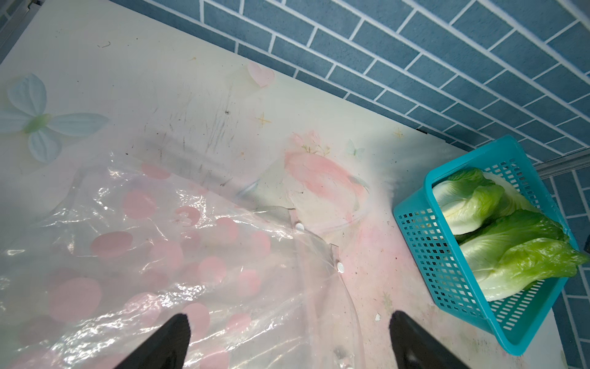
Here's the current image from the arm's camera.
[request] Estimate the true distance between the surface at (245, 303) and the surface at (519, 65).
[a] 114.2 cm
[b] 58.1 cm
[reply] b
[request] Is the surface at (245, 303) less than 60 cm out from the lens?
[a] Yes
[b] No
[reply] a
[request] Distance from camera to the surface at (163, 335): does it exceed 4 cm?
[a] Yes
[b] No
[reply] a
[request] distance from camera to the surface at (514, 172)?
[a] 44.2 cm
[b] 27.3 cm
[reply] a
